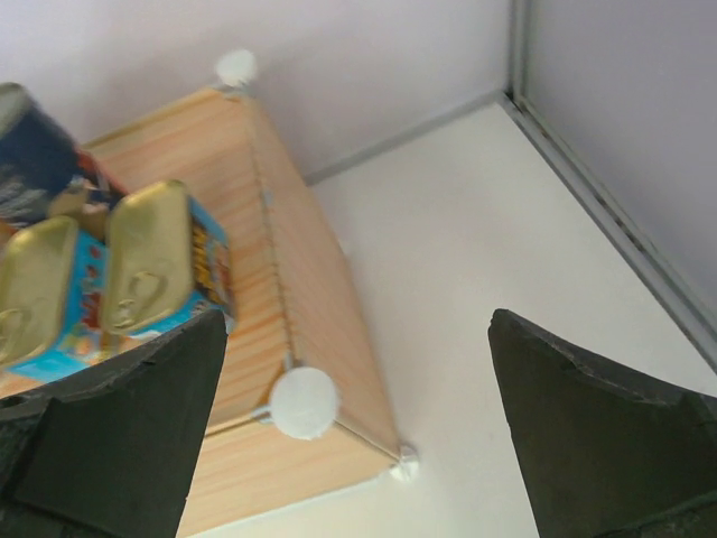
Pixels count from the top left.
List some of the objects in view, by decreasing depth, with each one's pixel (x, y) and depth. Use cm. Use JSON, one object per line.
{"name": "wooden box", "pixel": [297, 300], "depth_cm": 27.7}
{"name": "dark blue can", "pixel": [42, 166], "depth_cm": 27.7}

